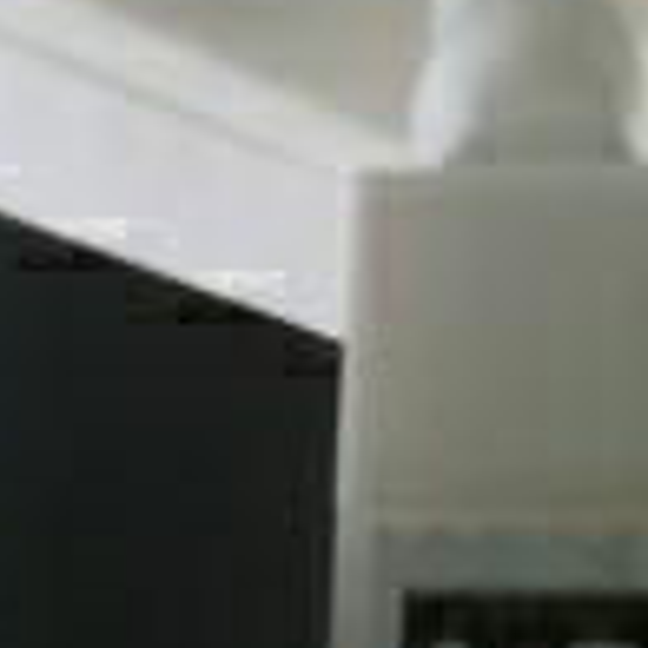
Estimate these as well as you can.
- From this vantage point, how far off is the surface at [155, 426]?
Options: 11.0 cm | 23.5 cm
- 23.5 cm
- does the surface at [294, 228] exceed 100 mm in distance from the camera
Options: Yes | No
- Yes
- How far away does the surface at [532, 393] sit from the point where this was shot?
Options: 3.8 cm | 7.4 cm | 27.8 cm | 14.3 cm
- 7.4 cm
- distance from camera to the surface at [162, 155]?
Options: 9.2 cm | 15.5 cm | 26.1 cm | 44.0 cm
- 15.5 cm
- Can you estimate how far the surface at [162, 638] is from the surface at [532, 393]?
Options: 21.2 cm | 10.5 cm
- 21.2 cm
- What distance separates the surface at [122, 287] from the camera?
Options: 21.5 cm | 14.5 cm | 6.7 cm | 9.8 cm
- 21.5 cm
